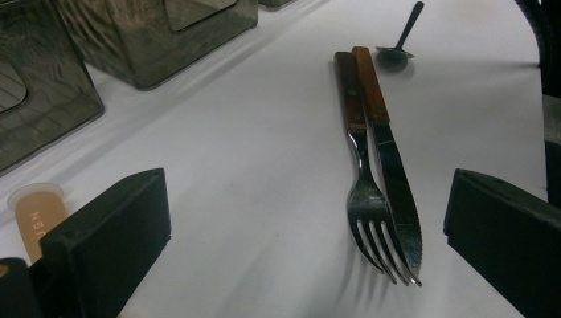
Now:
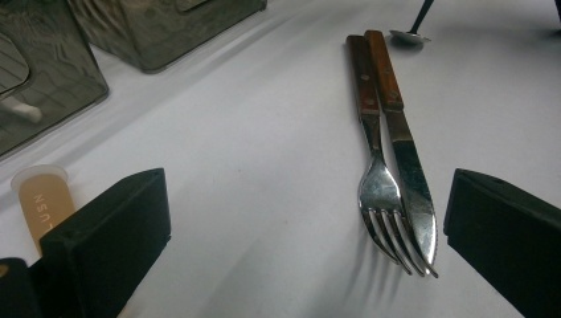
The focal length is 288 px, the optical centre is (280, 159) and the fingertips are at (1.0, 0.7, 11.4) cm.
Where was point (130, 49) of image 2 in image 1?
[124, 67]
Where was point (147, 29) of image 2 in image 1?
[141, 48]
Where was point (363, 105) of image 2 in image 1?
[350, 120]
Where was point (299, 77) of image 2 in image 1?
[289, 93]
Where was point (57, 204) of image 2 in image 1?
[53, 221]
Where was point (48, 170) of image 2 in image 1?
[44, 187]
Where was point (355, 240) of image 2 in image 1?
[344, 251]
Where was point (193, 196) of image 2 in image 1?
[188, 210]
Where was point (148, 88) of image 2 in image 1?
[143, 104]
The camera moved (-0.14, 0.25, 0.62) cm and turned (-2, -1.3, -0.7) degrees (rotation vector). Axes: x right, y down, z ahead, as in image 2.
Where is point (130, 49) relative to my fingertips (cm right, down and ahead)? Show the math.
In image 1: (124, 67)
Lens distortion: small
Without the rotation = (124, 67) rotated by (2, 1.3, 0.7) degrees = (132, 55)
Shift in y = 55 - 49 = 6 px, too small to triangulate
Depth ~ 19.9 cm
Right of the camera = (x - centre x) * depth / focal length = (130 - 280) * 19.9 / 288 = -10.4 cm
Down from the camera = (y - centre y) * depth / focal length = (49 - 159) * 19.9 / 288 = -7.6 cm
Offset = (right, down, depth) - fingertips = (-10.4, -7.6, 19.9) - (1.0, 0.7, 11.4) = (-11.4, -8.3, 8.5) cm
Between the fingers? no
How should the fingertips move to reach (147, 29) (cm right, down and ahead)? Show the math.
In image 1: (141, 48)
Lens distortion: small
Without the rotation = (141, 48) rotated by (2, 1.3, 0.7) degrees = (148, 36)
Shift in y = 36 - 29 = 7 px, too small to triangulate
Depth ~ 18.8 cm
Right of the camera = (x - centre x) * depth / focal length = (147 - 280) * 18.8 / 288 = -8.7 cm
Down from the camera = (y - centre y) * depth / focal length = (29 - 159) * 18.8 / 288 = -8.5 cm
Offset = (right, down, depth) - fingertips = (-8.7, -8.5, 18.8) - (1.0, 0.7, 11.4) = (-9.7, -9.2, 7.4) cm
Between the fingers? no
